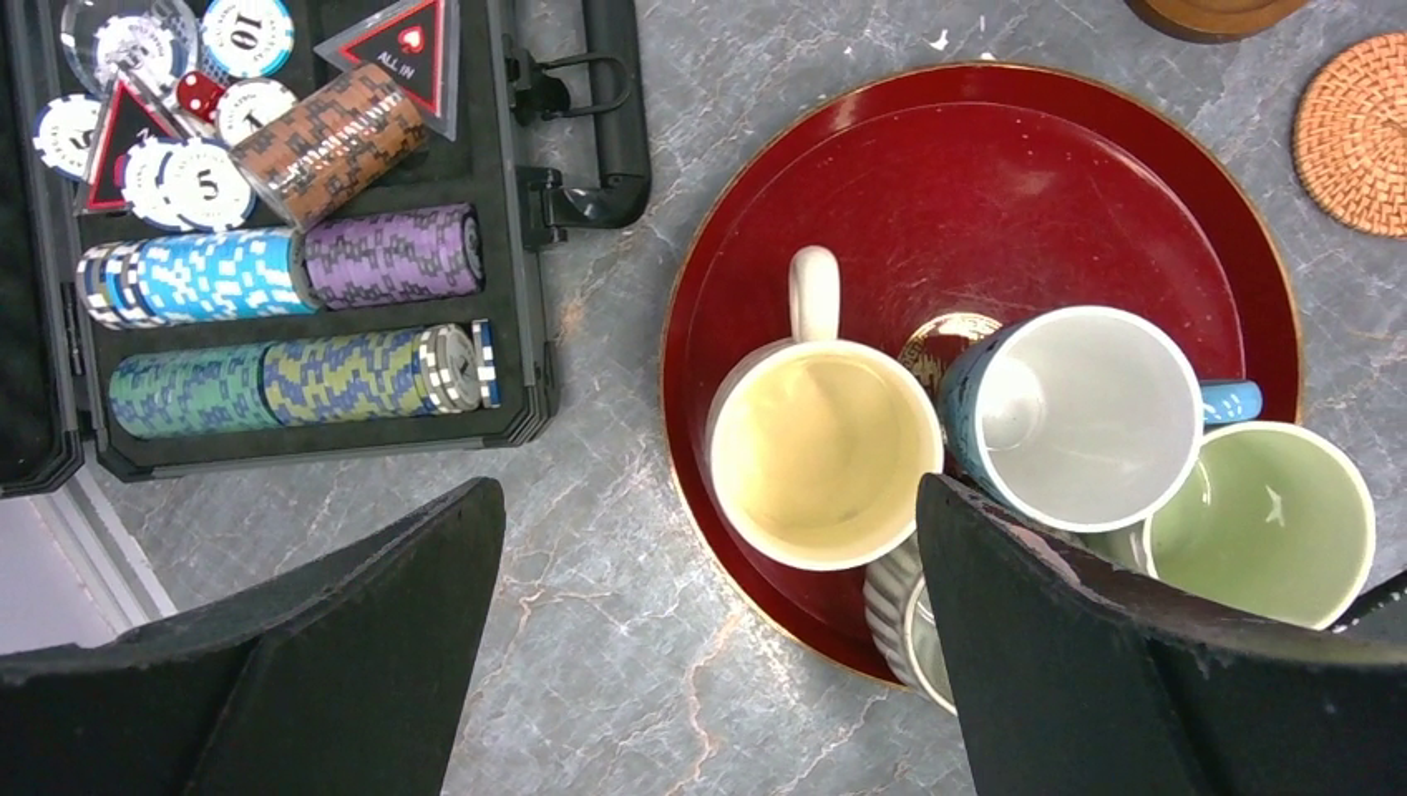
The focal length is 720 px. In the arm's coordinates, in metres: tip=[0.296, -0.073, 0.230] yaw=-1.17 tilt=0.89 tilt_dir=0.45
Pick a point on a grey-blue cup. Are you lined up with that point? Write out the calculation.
Grey-blue cup: pixel (1077, 407)
Going straight down, the gripper lands at: (731, 447)
Error right in the image: about 0.150 m
Error up in the image: about 0.015 m
Image right, in the arm's axes = (cos(yaw), sin(yaw)) = (cos(-1.17), sin(-1.17)) = (0.390, -0.921)
Image up, in the arm's axes = (-sin(yaw), cos(yaw)) = (0.921, 0.390)
Move = error right * image right + error up * image up = 0.150 * (0.390, -0.921) + 0.015 * (0.921, 0.390) = (0.072, -0.132) m
New position = tip + move = (0.296, -0.073) + (0.072, -0.132) = (0.368, -0.205) m
Length of the move = sqrt(0.072^2 + (-0.132)^2) = 0.150 m
Lined up (within 0.02 m)? 0.150 >= 0.02, so no
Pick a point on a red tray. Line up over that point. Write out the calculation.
Red tray: pixel (1009, 198)
Going straight down, the gripper lands at: (731, 447)
Error right in the image: about 0.137 m
Error up in the image: about 0.119 m
Image right, in the arm's axes = (cos(yaw), sin(yaw)) = (cos(-1.17), sin(-1.17)) = (0.390, -0.921)
Image up, in the arm's axes = (-sin(yaw), cos(yaw)) = (0.921, 0.390)
Move = error right * image right + error up * image up = 0.137 * (0.390, -0.921) + 0.119 * (0.921, 0.390) = (0.163, -0.080) m
New position = tip + move = (0.296, -0.073) + (0.163, -0.080) = (0.459, -0.153) m
Length of the move = sqrt(0.163^2 + (-0.080)^2) = 0.182 m
Lined up already (within 0.02 m)? 0.182 >= 0.02, so no
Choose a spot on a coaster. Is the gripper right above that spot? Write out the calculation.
Coaster: pixel (1351, 125)
Going straight down, the gripper lands at: (731, 447)
Error right in the image: about 0.302 m
Error up in the image: about 0.151 m
Image right, in the arm's axes = (cos(yaw), sin(yaw)) = (cos(-1.17), sin(-1.17)) = (0.390, -0.921)
Image up, in the arm's axes = (-sin(yaw), cos(yaw)) = (0.921, 0.390)
Move = error right * image right + error up * image up = 0.302 * (0.390, -0.921) + 0.151 * (0.921, 0.390) = (0.257, -0.219) m
New position = tip + move = (0.296, -0.073) + (0.257, -0.219) = (0.553, -0.292) m
Length of the move = sqrt(0.257^2 + (-0.219)^2) = 0.338 m
Lined up (within 0.02 m)? 0.338 >= 0.02, so no
